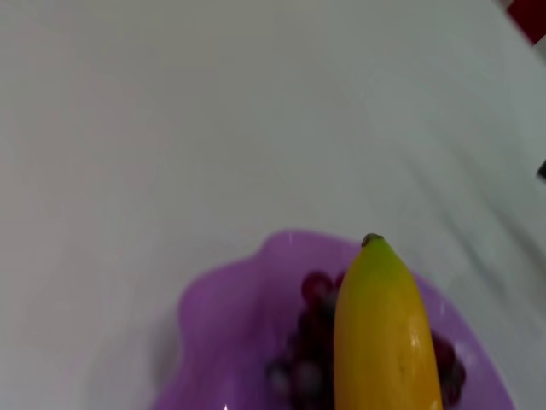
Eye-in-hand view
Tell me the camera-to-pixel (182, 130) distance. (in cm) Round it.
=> That's 35 cm.
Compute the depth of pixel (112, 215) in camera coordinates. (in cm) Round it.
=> About 30 cm from the camera.
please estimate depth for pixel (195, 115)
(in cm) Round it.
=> It's 36 cm away.
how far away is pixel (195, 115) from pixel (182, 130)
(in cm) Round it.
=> It comes to 2 cm.
